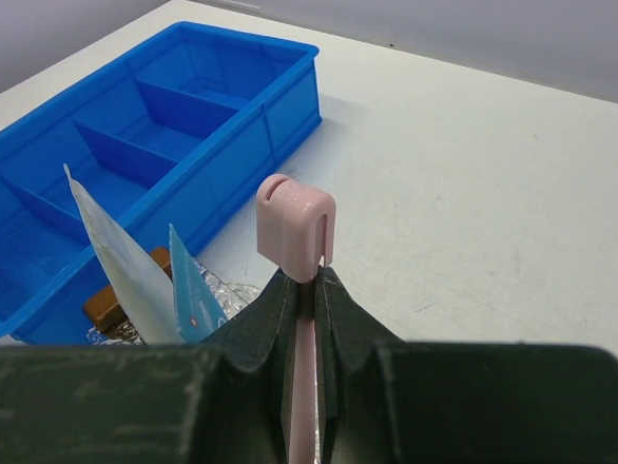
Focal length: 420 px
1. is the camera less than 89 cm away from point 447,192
yes
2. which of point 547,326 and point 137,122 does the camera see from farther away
point 137,122
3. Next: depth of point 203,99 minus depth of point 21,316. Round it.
17 cm
